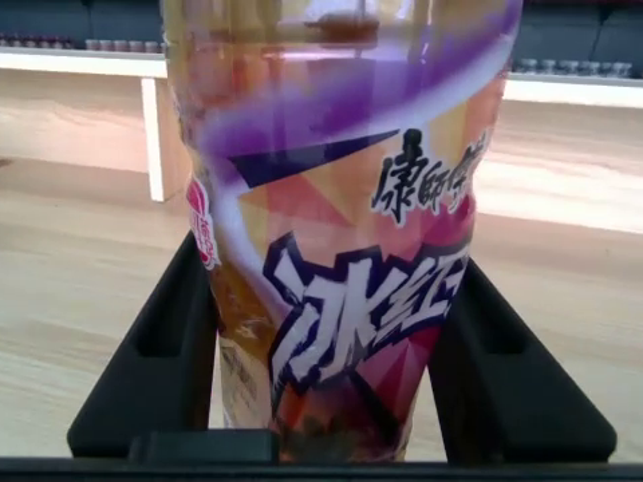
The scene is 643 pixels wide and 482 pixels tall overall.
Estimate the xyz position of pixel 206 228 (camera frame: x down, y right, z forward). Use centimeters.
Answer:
(-0.2, -2.2, 8.1)

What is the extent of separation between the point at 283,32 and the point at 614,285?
19.62 inches

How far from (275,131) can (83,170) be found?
704 mm

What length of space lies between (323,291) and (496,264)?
1.421 ft

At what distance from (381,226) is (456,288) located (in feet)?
0.09

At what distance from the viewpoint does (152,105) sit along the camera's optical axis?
1.706ft

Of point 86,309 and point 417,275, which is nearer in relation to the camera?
point 417,275

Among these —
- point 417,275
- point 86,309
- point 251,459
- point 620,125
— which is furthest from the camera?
point 620,125

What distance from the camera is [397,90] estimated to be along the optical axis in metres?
0.07

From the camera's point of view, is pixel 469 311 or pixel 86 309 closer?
pixel 469 311

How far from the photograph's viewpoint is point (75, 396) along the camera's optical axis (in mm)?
268

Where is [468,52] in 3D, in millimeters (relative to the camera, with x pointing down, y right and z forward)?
(-28, 22, 67)

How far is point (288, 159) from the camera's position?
0.07m

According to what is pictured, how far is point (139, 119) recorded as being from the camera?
2.043ft

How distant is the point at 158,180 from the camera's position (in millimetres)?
559

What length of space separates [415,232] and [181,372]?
48mm

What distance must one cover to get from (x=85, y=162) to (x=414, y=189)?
0.73 m

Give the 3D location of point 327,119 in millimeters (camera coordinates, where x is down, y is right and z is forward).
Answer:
(-18, 1, 66)

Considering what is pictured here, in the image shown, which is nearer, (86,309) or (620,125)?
(86,309)

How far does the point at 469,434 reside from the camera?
8.3 centimetres

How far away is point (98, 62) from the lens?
49.1 centimetres

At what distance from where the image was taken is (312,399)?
0.09 metres

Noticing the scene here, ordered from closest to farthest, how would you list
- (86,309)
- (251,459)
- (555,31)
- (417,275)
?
(251,459) → (417,275) → (86,309) → (555,31)
